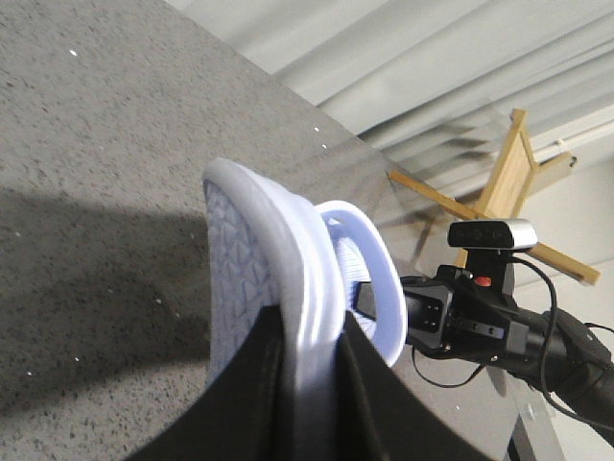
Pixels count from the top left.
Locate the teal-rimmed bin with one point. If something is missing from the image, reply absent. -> absent
